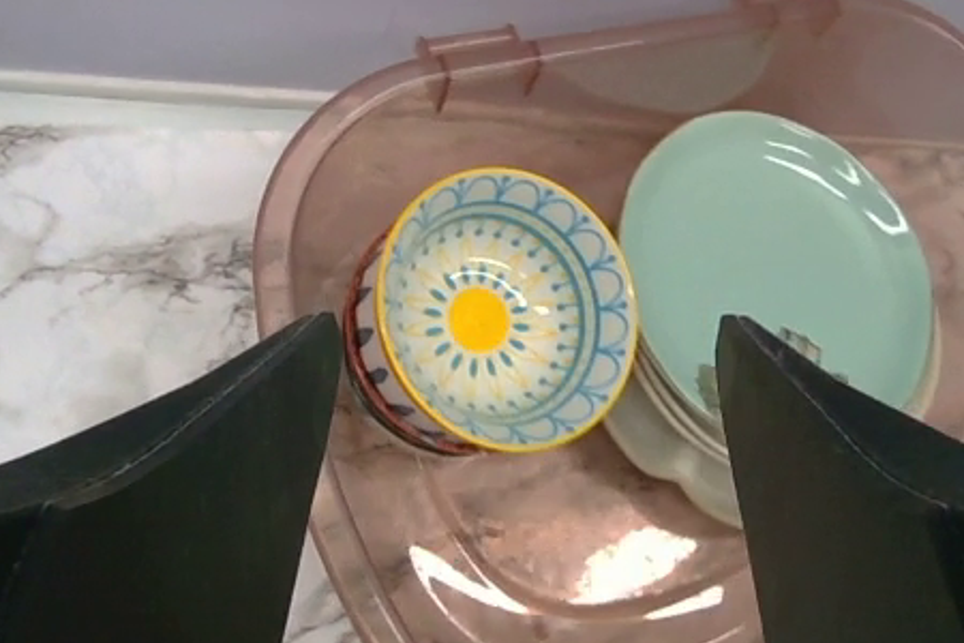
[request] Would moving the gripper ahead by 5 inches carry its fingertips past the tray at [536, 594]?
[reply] Yes.
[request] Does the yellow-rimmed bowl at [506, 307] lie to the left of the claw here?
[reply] Yes.
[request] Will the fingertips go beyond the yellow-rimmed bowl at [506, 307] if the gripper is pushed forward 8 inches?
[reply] Yes.
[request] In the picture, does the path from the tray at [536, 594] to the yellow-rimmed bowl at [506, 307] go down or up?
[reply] Up.
